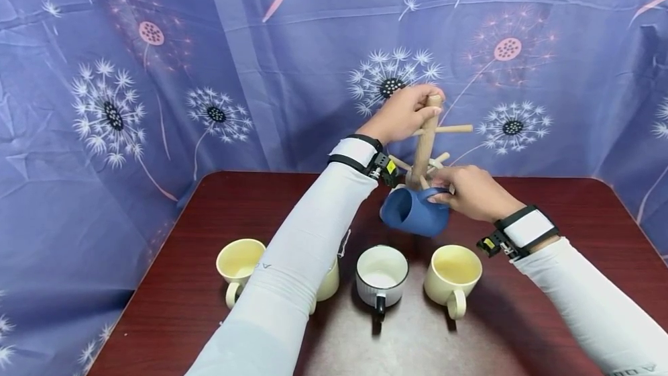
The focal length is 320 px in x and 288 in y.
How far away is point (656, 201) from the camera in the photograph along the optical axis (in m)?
0.58

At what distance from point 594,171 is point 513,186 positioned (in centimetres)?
17.9

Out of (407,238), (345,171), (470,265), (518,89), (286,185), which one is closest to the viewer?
(345,171)

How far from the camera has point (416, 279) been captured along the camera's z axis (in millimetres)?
579

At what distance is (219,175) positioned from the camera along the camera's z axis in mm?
835

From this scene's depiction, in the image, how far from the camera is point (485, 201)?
1.374 feet

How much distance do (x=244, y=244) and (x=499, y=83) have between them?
556mm

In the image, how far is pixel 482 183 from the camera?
431 mm

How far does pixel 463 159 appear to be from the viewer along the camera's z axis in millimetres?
723

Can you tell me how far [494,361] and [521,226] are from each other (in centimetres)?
26.2

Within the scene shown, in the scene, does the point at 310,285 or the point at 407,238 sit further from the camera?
the point at 407,238

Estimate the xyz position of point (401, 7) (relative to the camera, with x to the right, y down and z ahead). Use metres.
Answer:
(0.101, -0.301, 0.477)

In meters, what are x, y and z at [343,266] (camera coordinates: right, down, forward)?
(0.019, 0.170, 0.620)

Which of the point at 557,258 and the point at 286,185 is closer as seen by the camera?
the point at 557,258

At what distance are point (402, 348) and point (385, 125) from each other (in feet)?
1.26

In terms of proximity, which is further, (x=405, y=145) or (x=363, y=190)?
(x=405, y=145)

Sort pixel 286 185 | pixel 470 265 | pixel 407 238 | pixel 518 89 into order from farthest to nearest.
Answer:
pixel 286 185
pixel 407 238
pixel 518 89
pixel 470 265

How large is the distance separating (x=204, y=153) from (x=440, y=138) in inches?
21.73

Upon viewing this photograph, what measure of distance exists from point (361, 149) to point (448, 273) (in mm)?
278

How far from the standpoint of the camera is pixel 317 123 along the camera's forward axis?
0.68m

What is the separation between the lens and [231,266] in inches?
20.56

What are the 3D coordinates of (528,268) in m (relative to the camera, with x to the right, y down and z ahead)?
(0.246, 0.113, 0.383)

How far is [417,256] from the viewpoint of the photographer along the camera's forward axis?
62.2cm
